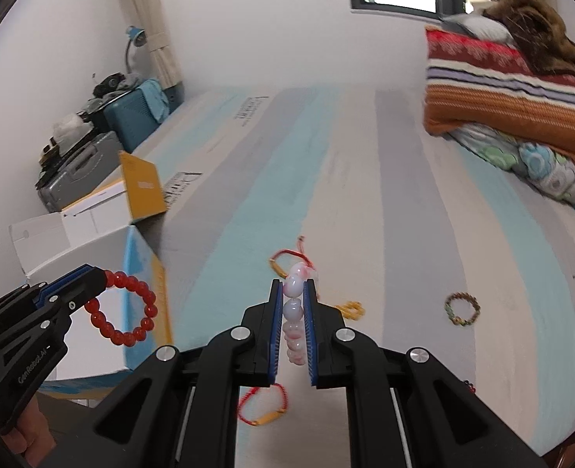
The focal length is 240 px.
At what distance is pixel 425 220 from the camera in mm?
419

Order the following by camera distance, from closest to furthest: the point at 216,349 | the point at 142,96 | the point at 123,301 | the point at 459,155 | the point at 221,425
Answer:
the point at 221,425, the point at 216,349, the point at 123,301, the point at 459,155, the point at 142,96

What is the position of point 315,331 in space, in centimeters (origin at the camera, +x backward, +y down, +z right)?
(-7.7, 3.4, 0.9)

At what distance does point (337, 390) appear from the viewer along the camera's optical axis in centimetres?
24.7

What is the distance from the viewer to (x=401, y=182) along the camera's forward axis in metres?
0.515

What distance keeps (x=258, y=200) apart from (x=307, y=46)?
2.908 ft

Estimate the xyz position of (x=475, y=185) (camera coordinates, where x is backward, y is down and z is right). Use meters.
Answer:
(-0.482, -0.126, 0.494)

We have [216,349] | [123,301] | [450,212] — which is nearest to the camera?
[216,349]

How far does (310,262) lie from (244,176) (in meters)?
0.323

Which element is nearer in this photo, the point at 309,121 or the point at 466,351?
the point at 466,351

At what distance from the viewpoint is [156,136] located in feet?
2.921

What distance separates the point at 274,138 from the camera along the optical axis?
0.731 m

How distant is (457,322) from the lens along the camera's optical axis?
269 mm

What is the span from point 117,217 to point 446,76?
1.068m

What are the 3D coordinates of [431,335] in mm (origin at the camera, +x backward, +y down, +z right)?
(-270, 144, 200)

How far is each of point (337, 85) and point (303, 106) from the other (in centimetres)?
27.3

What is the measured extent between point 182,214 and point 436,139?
0.805 m

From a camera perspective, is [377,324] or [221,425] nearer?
[221,425]

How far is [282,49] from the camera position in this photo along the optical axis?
90.4 cm

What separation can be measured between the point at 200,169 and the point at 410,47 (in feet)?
3.419

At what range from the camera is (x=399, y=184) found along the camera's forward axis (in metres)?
0.508

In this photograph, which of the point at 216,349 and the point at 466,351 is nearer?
the point at 216,349

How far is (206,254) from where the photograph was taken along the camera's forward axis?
423 millimetres
